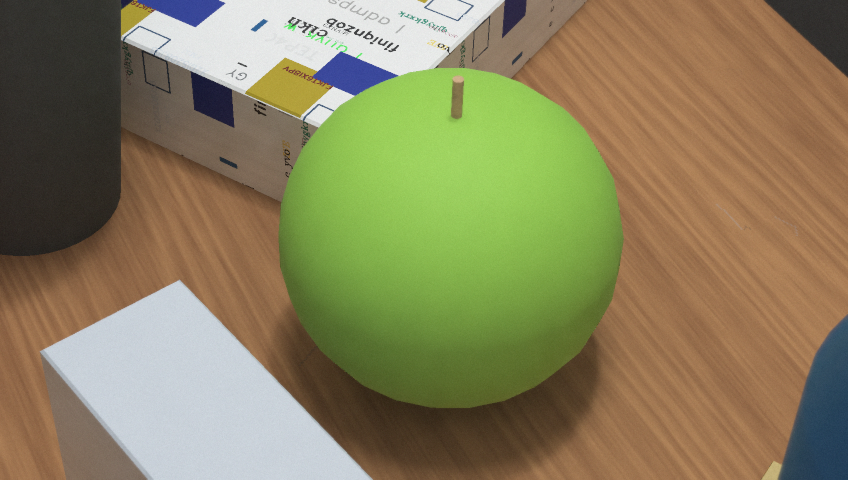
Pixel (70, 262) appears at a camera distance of 16.9 in.
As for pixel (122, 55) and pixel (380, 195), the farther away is pixel (122, 55).
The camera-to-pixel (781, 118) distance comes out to 18.9 in.
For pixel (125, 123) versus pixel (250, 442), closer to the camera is pixel (250, 442).
